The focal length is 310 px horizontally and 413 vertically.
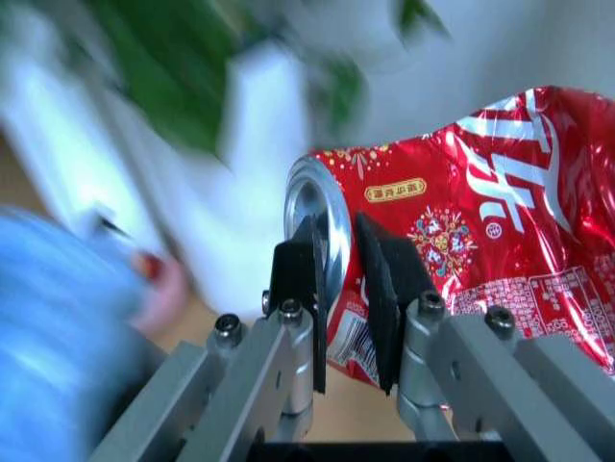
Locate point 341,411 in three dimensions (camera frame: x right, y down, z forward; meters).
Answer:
(0.067, 0.244, 0.572)

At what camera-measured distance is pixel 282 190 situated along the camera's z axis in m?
0.613

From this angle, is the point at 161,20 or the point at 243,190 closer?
the point at 161,20

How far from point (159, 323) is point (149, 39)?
554mm

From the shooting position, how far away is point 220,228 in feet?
2.021

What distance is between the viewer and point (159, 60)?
0.399m

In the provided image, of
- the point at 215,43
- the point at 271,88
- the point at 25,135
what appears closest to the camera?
the point at 215,43

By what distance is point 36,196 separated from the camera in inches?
33.54

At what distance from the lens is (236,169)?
0.560m

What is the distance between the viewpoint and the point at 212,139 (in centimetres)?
42.6

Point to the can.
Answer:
[480, 232]

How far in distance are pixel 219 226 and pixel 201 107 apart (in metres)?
0.236

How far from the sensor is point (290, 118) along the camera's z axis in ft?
1.958

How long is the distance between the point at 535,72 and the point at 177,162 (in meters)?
0.555

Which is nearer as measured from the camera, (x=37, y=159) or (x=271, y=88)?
(x=271, y=88)

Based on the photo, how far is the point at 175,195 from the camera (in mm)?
597

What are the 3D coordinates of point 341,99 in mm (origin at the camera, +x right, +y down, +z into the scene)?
(51, -140, 435)

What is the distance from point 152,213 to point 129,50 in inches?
21.03
